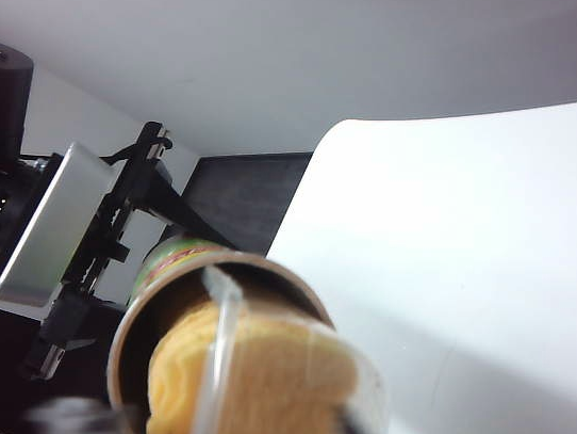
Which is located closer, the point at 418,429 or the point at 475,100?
the point at 418,429

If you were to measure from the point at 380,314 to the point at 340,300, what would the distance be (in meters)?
0.066

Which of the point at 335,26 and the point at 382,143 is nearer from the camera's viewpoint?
the point at 382,143

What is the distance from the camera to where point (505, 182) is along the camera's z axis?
0.387 meters

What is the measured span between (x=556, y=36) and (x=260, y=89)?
83.7cm

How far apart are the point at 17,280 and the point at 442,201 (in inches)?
13.51

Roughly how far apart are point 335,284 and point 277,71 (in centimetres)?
93.2

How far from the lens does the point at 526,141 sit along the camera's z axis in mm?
388

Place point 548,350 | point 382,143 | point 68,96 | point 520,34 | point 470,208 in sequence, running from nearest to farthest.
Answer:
point 548,350
point 470,208
point 382,143
point 520,34
point 68,96

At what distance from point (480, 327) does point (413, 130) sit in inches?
9.60

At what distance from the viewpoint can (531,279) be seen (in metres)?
0.331

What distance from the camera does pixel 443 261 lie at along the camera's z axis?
0.403 metres

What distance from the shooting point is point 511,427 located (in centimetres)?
29.7

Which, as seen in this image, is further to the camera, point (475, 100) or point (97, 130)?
point (97, 130)

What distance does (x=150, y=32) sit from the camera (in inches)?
53.76

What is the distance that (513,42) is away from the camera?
0.855 m

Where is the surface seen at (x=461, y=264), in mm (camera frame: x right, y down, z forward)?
(136, 38, 386)

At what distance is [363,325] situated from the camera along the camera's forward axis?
44.7 centimetres

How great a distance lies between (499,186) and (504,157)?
27 mm

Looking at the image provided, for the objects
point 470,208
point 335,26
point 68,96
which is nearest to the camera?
point 470,208

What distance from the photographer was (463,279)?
377mm

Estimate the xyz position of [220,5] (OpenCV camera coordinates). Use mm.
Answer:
(-155, -481, 1110)

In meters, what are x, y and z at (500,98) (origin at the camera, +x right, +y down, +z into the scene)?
(0.450, -0.251, 1.048)
